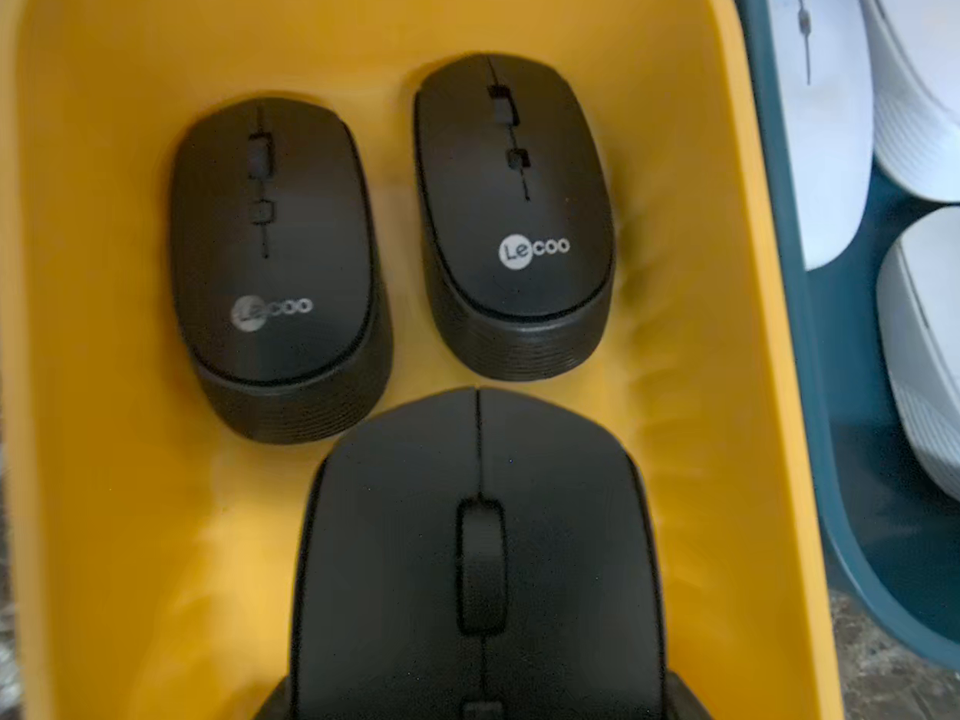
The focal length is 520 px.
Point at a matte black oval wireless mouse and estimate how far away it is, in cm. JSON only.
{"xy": [478, 588], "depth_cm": 7.2}
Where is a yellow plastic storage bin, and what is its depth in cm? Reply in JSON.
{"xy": [102, 351], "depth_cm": 12.2}
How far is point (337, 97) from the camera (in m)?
0.17
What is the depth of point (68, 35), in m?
0.12
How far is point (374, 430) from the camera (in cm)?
7.8
